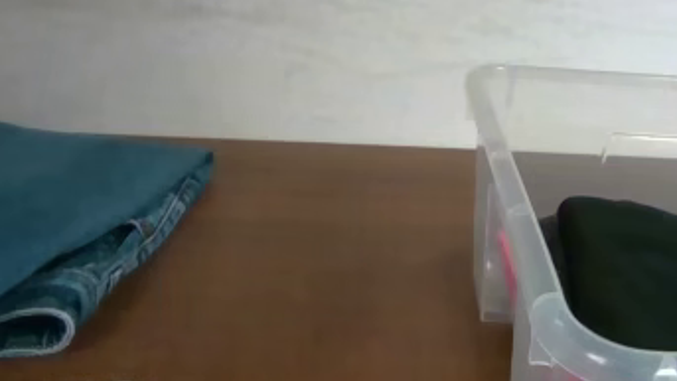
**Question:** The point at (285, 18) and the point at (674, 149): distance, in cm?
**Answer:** 34.5

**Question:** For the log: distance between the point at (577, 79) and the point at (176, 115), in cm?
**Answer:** 38.5

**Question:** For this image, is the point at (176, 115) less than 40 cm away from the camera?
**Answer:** No

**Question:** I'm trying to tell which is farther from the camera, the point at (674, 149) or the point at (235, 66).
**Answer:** point at (235, 66)

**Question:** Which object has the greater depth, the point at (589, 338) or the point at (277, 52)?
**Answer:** point at (277, 52)

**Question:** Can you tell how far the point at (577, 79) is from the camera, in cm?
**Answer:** 38.6

